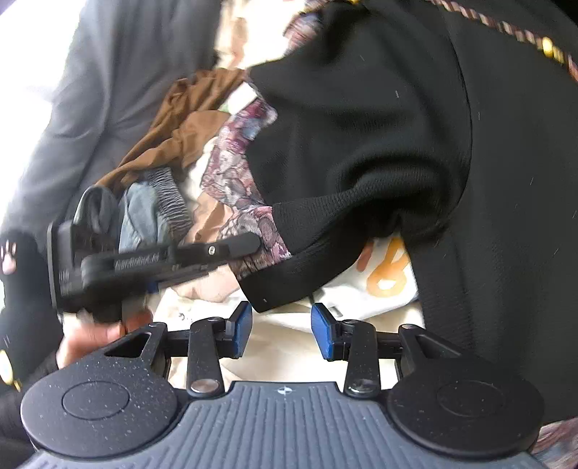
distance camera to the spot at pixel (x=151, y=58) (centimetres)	44
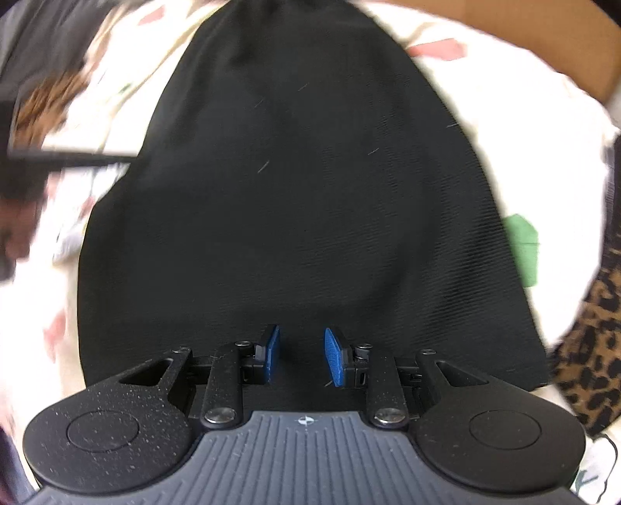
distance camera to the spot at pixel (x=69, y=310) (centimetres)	29
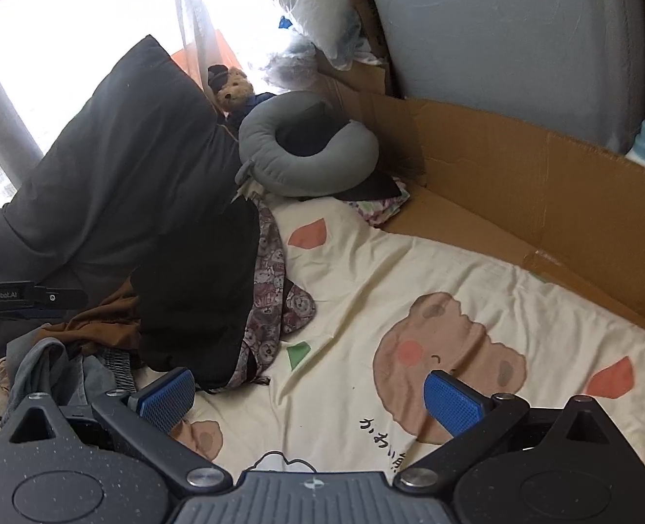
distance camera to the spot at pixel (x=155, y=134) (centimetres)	66
